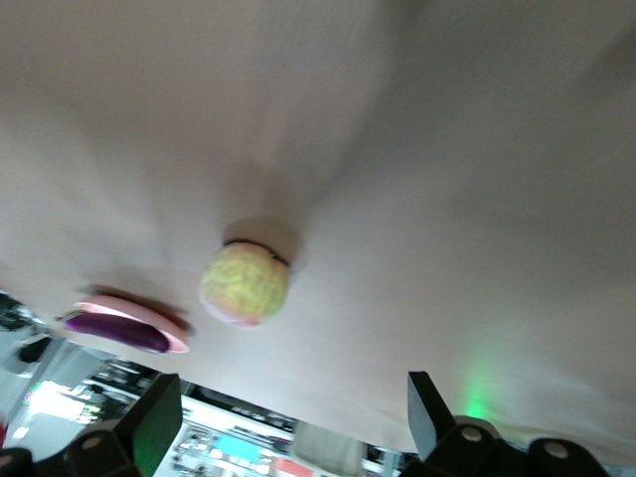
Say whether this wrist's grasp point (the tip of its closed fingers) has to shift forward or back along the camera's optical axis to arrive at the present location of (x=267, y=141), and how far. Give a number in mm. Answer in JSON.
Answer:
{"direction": "forward", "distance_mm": 71}

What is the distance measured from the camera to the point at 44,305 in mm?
894

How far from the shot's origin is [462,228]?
0.25 meters

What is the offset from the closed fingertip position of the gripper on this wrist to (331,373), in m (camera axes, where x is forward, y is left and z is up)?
(0.488, -0.029, -0.166)

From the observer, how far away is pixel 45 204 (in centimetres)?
41.0

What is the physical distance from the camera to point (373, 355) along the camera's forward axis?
0.51 metres

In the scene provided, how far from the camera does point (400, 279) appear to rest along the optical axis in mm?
327

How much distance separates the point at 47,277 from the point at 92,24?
620 mm

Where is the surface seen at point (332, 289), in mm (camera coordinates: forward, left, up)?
(381, -12, -49)

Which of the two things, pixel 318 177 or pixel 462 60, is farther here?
pixel 318 177

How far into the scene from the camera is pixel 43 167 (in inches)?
13.53

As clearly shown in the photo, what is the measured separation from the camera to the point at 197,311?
1.878 feet

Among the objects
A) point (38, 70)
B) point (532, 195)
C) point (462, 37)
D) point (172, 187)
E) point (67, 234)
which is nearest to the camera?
point (462, 37)

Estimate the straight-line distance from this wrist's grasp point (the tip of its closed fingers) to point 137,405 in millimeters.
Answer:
63

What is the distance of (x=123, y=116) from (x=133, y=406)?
0.20 m

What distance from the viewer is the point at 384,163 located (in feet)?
0.73

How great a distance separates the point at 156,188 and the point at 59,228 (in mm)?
226

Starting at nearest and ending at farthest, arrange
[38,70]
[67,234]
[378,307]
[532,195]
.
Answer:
1. [532,195]
2. [38,70]
3. [378,307]
4. [67,234]

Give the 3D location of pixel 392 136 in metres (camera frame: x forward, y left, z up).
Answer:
(0.204, -0.038, 0.055)

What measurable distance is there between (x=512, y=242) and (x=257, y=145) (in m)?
0.17

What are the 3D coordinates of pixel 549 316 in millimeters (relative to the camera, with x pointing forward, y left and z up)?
(307, -184, -62)

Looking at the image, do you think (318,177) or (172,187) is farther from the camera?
(172,187)

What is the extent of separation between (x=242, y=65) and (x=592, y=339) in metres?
0.34

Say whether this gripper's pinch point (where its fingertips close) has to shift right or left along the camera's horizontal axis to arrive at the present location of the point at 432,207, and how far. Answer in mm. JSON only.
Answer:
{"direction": "right", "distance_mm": 81}

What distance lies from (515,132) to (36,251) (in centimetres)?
64.1

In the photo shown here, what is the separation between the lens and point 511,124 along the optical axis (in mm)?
178

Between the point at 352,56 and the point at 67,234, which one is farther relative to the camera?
the point at 67,234
